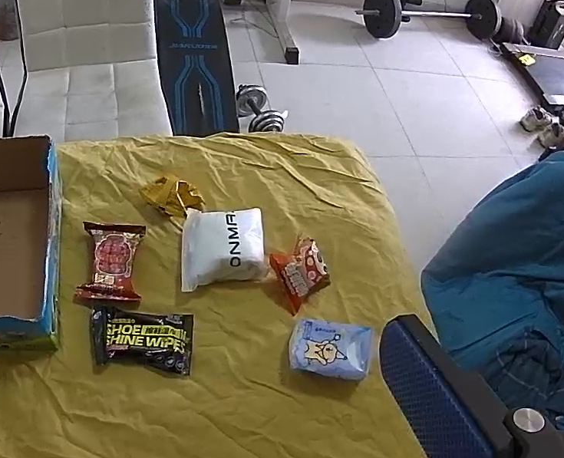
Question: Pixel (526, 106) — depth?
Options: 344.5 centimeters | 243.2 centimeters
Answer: 243.2 centimeters

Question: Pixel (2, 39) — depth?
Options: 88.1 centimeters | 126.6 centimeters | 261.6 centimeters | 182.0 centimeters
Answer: 182.0 centimeters

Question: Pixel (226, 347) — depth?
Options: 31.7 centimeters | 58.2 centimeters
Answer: 58.2 centimeters

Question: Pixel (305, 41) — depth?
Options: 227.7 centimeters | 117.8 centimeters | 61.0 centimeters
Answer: 227.7 centimeters

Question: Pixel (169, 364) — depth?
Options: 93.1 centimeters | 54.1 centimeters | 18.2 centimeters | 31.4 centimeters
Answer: 54.1 centimeters

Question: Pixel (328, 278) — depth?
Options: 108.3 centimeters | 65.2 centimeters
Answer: 65.2 centimeters

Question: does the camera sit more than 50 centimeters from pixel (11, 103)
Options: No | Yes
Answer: Yes

